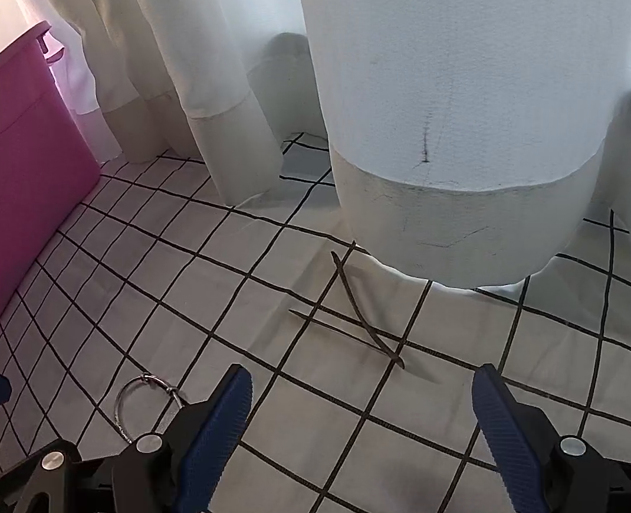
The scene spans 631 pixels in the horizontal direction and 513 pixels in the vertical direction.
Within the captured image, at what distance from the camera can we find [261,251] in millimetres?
214

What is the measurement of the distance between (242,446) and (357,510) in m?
0.059

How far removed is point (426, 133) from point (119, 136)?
1.045 feet

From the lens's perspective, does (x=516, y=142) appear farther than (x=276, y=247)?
No

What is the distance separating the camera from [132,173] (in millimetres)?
324

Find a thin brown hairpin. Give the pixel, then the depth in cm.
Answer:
[358,313], 17.4 cm

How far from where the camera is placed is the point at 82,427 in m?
0.171

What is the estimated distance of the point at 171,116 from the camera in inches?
10.53

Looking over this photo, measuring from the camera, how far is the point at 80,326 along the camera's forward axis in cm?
22.0

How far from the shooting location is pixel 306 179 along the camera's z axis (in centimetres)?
24.5

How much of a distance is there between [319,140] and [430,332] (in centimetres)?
17.6

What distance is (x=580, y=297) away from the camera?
147 millimetres

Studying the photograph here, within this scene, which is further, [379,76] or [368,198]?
[368,198]

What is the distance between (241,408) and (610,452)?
15.3cm

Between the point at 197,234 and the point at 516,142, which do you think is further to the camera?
the point at 197,234

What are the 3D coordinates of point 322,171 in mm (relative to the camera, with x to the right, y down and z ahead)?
(4, -59, 247)

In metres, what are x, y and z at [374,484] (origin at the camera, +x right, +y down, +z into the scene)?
(0.021, 0.092, 0.125)

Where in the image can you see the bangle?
(148, 402)

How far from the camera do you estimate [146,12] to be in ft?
0.473
